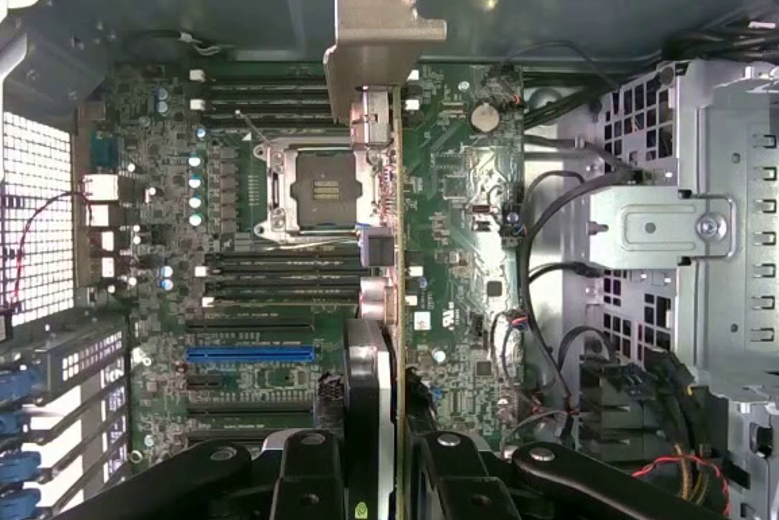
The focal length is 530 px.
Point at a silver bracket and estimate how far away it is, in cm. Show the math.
Pixel: (643, 227)
Opposite edges: (590, 228), (735, 228)
Size in pixels = 735 - 590 = 145 px
True size: about 8.6 cm
Depth = focal length * true size / size in pixels = 530 * 8.6 / 145 = 31.4 cm
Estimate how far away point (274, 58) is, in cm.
37.3
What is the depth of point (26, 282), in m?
0.287
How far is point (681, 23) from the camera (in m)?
0.308
